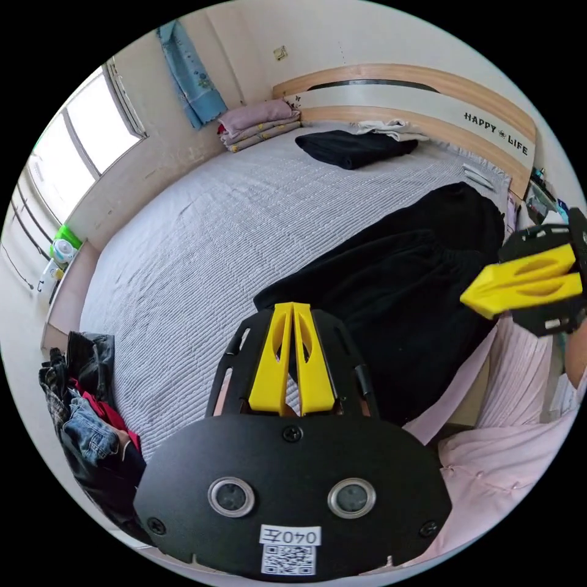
> Tell me which of pixel (175, 375) and the grey bed located at (214, 232) sits nearer to the lens. Reply in plain English.
Should be pixel (175, 375).
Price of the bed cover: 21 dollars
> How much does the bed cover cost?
21 dollars
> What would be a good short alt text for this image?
Fisheye view of two yellow-fingered grippers over dark clothes on a bed.
> Tell me if the point located at (397, 275) is nearer to the camera than 420 mm.
Yes.
> What is the range offset of pixel (203, 263) behind pixel (163, 326)? Reply in plain English.
Roughly 78 mm.
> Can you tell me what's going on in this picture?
A black gripper with yellow fingers is held over a bed with a grey striped cover where dark clothing is laid out, while a second yellow-fingered gripper reaches in from the right.
> depth from camera for pixel (191, 243)
Reply in plain English.
Somewhere near 528 mm.
